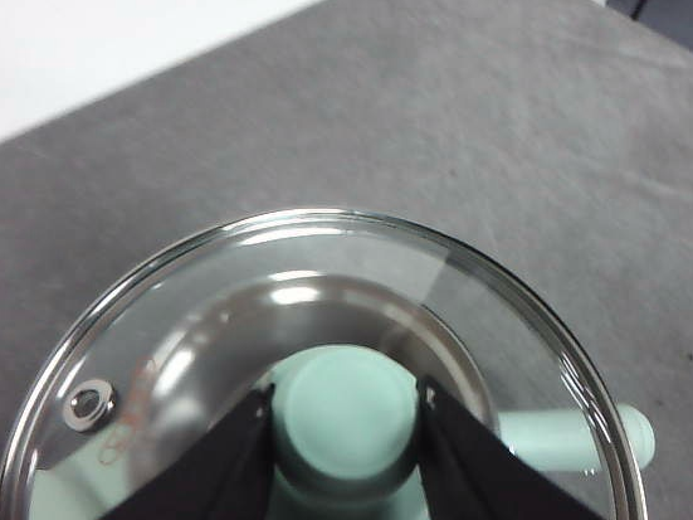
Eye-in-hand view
Which one's further back, the point at <333, 50> or the point at <377, 481>? Answer: The point at <333, 50>
closer one? the point at <589, 336> / the point at <48, 471> Answer: The point at <48, 471>
For this image, is the camera closer to the point at <264, 487> or not, when compared with the point at <642, 499>? Answer yes or no. Answer: Yes
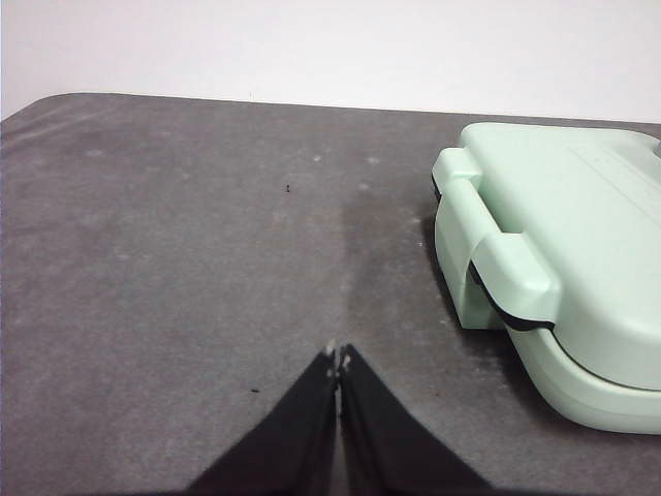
Which one's further back, the point at <127, 207> or the point at <99, 40>? Answer: The point at <99, 40>
closer one? the point at <190, 115> / the point at <579, 279> Answer: The point at <579, 279>
For this image, is the camera closer to the point at <502, 333> or not, when compared with the point at <46, 61>? Answer yes or no. Answer: Yes
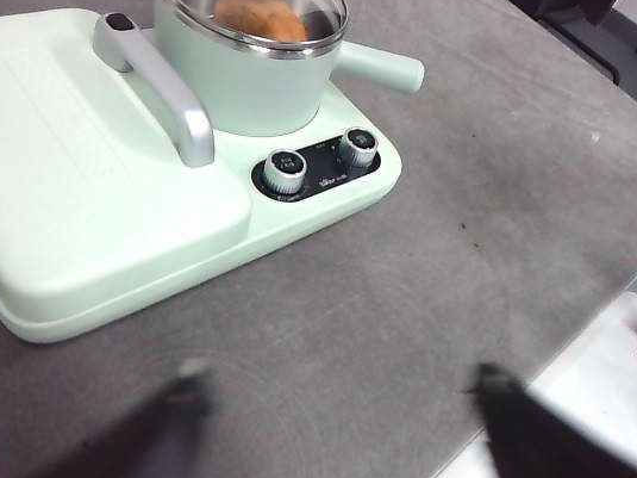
Which one's further back, the point at <576, 377> or the point at <41, 281>? Answer: The point at <576, 377>
closer one? the point at <612, 438> / the point at <75, 219> Answer: The point at <75, 219>
For this image, is the camera closer to the point at <83, 156> or not, when compared with the point at <401, 267>? Answer yes or no. Answer: Yes
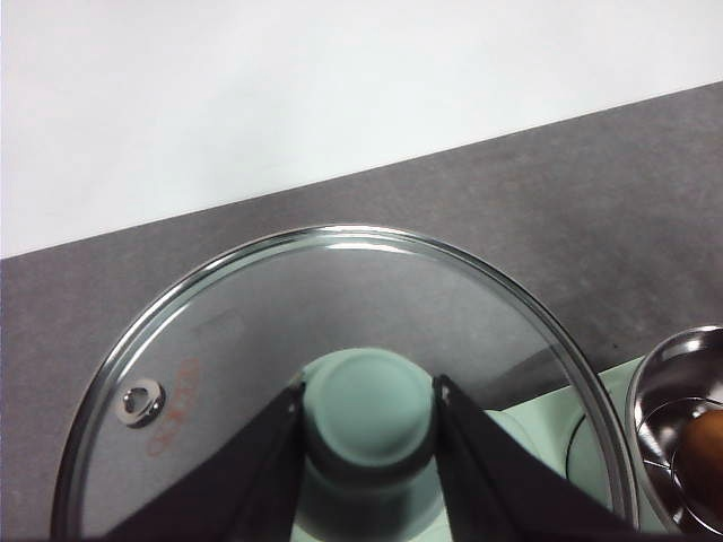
Which one's further back, the point at <18, 227> or the point at <174, 383>? Answer: The point at <18, 227>
closer one? the point at <184, 309> / the point at <27, 71> Answer: The point at <184, 309>
For this image, is the camera closer to the point at <259, 435> or not, when compared with the point at <324, 138>? Answer yes or no. Answer: Yes
